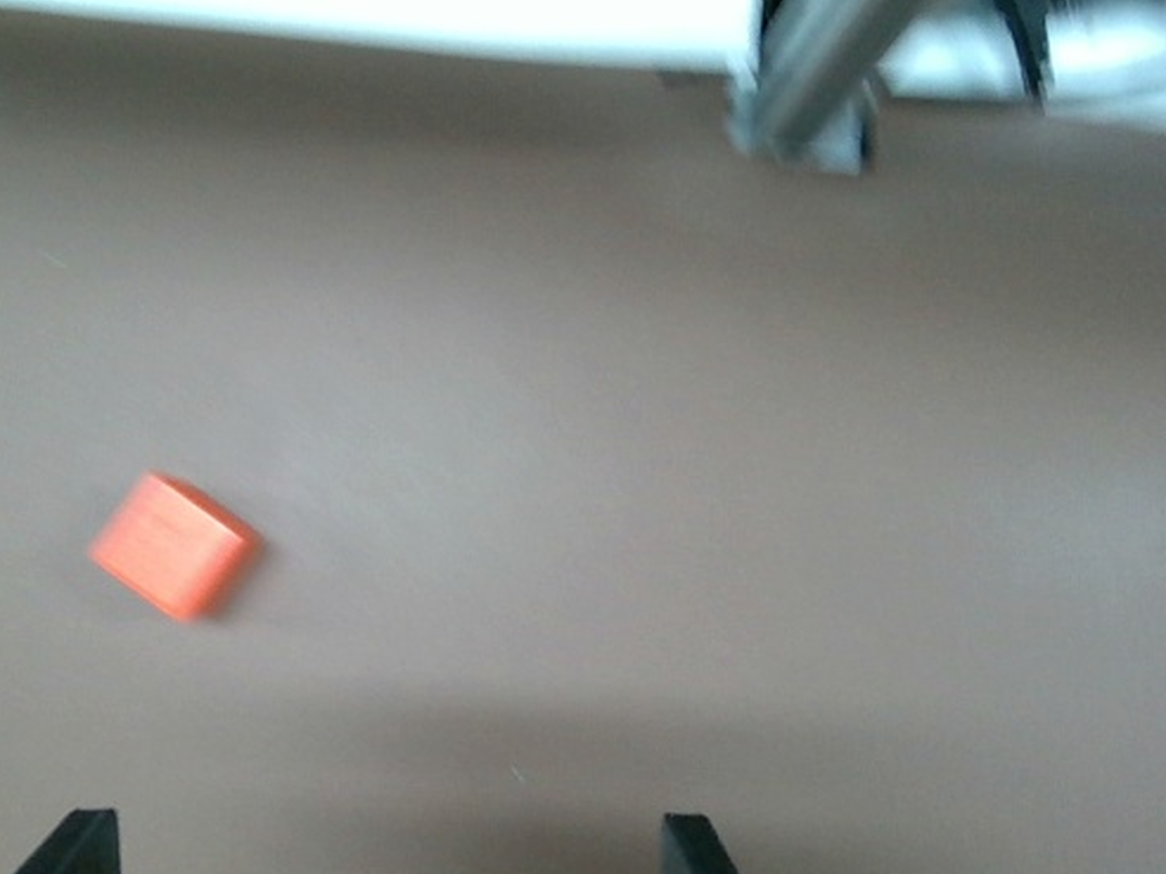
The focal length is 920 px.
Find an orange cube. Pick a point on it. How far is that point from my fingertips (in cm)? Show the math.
Where the fingertips would meet: at (392, 833), depth: about 16.4 cm
Orange cube: at (171, 541), depth: about 42.2 cm
Ahead = object depth - fingertip depth = 42.2 - 16.4 = 25.8 cm
Right of the fingertips: about -11.8 cm
Down from the fingertips: about -3.7 cm
Distance = sqrt(ahead^2 + right^2 + down^2) = sqrt(25.8^2 + (-11.8)^2 + (-3.7)^2) = 28.6 cm
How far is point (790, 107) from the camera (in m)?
0.413
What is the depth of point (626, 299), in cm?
47.6
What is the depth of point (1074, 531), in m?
0.468
